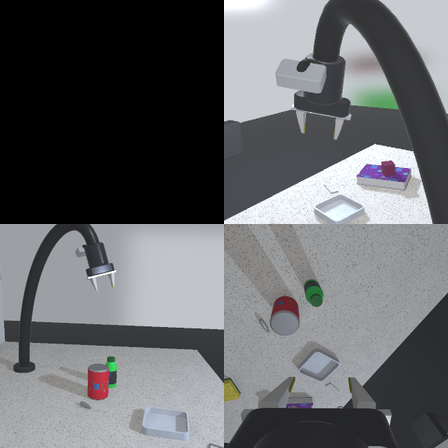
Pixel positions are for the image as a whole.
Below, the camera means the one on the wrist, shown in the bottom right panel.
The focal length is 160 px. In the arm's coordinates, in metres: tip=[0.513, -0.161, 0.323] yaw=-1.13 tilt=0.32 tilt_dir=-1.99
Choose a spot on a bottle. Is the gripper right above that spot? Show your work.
Bottle: pixel (313, 292)
Where the gripper would land: (302, 283)
Offset right in the image ≈ 0.022 m
Offset up in the image ≈ 0.002 m
Image right, in the arm's axes = (cos(yaw), sin(yaw)) = (cos(-1.13), sin(-1.13)) = (0.427, -0.904)
Image up, in the arm's axes = (-sin(yaw), cos(yaw)) = (0.904, 0.427)
Move = offset right × image right + offset up × image up = 0.022 × (0.427, -0.904) + 0.002 × (0.904, 0.427) = (0.011, -0.019) m
Target = tip + move = (0.513, -0.161) + (0.011, -0.019) = (0.524, -0.180) m
Length of the move = √(0.011² + (-0.019)²) = 0.022 m
Lined up (within 0.02 m)? 0.022 ≥ 0.02, so no
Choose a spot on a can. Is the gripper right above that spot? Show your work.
Can: pixel (285, 316)
Where the gripper would land: (302, 283)
Offset right in the image ≈ -0.053 m
Offset up in the image ≈ -0.049 m
Image right, in the arm's axes = (cos(yaw), sin(yaw)) = (cos(-1.13), sin(-1.13)) = (0.427, -0.904)
Image up, in the arm's axes = (-sin(yaw), cos(yaw)) = (0.904, 0.427)
Move = offset right × image right + offset up × image up = -0.053 × (0.427, -0.904) + (-0.049) × (0.904, 0.427) = (-0.067, 0.027) m
Target = tip + move = (0.513, -0.161) + (-0.067, 0.027) = (0.446, -0.134) m
Length of the move = √((-0.067)² + 0.027²) = 0.072 m
Lined up (within 0.02 m)? 0.072 ≥ 0.02, so no
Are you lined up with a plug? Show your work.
Plug: pixel (264, 325)
Where the gripper would land: (302, 283)
Offset right in the image ≈ -0.130 m
Offset up in the image ≈ -0.121 m
Image right, in the arm's axes = (cos(yaw), sin(yaw)) = (cos(-1.13), sin(-1.13)) = (0.427, -0.904)
Image up, in the arm's axes = (-sin(yaw), cos(yaw)) = (0.904, 0.427)
Move = offset right × image right + offset up × image up = -0.130 × (0.427, -0.904) + (-0.121) × (0.904, 0.427) = (-0.165, 0.066) m
Target = tip + move = (0.513, -0.161) + (-0.165, 0.066) = (0.348, -0.095) m
Length of the move = √((-0.165)² + 0.066²) = 0.178 m
Lined up (within 0.02 m)? 0.178 ≥ 0.02, so no
